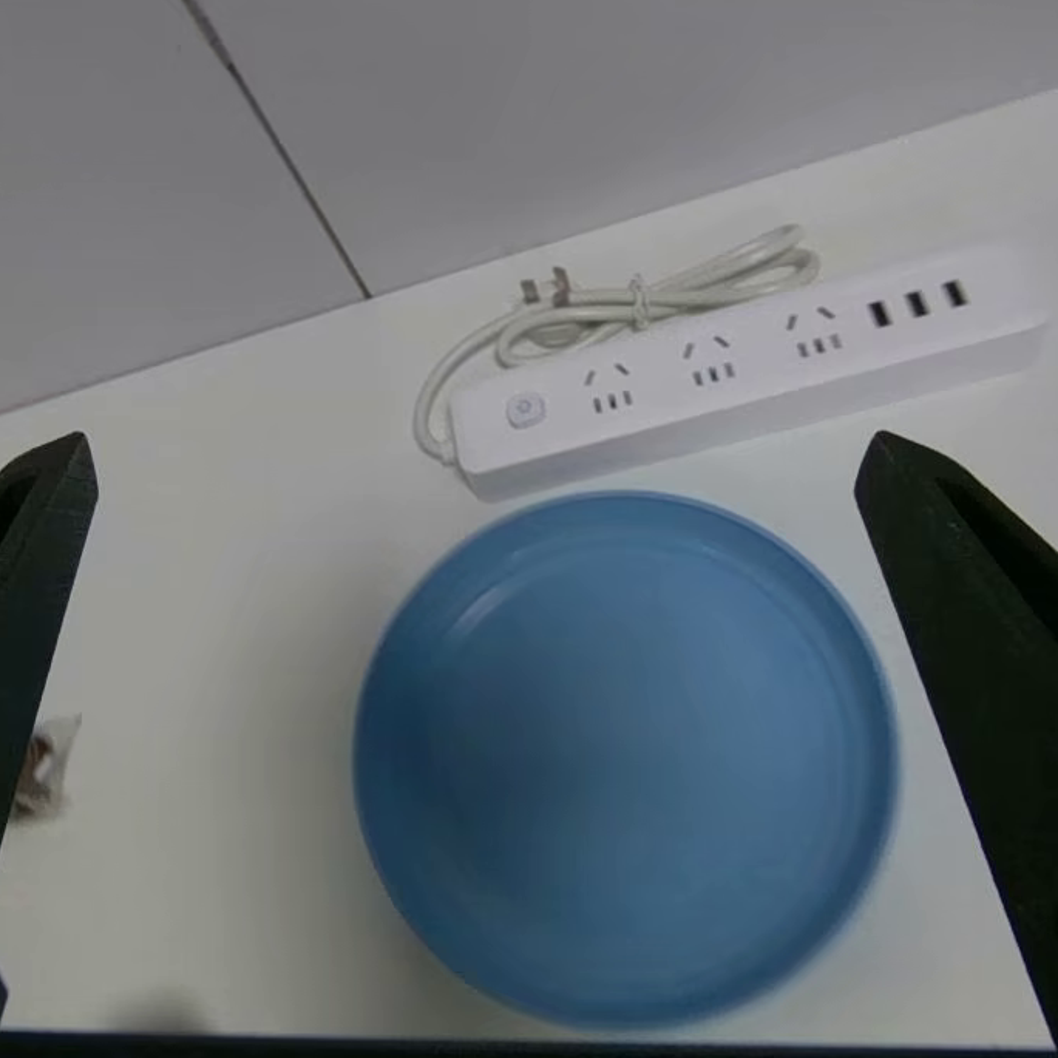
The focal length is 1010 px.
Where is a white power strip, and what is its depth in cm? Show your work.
Position in the image: (862, 342)
Endpoints: (454, 440), (1038, 298)
Span in the image = √((1038 - 454)² + (440 - 298)²) = 601 px
Actual span ≈ 23.7 cm
Depth = focal length × actual span / span in the image = 1010 × 23.7 / 601 = 39.8 cm
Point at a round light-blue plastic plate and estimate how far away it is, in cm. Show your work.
Position in the image: (621, 754)
Endpoints: (354, 759), (893, 759)
Span in the image = 893 - 354 = 539 px
Actual span ≈ 19.7 cm
Depth = focal length × actual span / span in the image = 1010 × 19.7 / 539 = 36.9 cm
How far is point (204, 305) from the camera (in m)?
0.54
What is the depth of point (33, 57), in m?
0.39
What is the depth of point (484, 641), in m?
0.42
